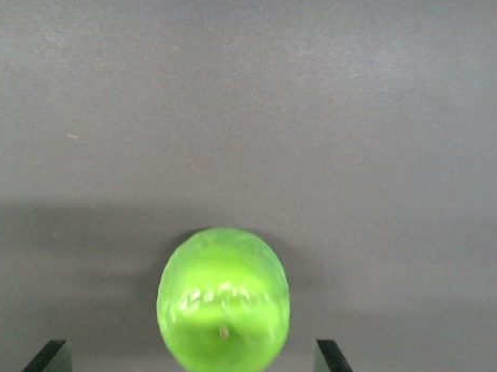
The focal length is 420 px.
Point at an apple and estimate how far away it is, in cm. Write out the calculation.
Location: (222, 304)
Endpoints: (156, 304), (290, 304)
Apparent span = 290 - 156 = 134 px
True span: about 6.2 cm
Distance = focal length * true span / apparent span = 420 * 6.2 / 134 = 19.4 cm
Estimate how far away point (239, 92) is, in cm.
24.4
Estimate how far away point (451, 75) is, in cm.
24.0
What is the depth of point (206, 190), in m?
0.25
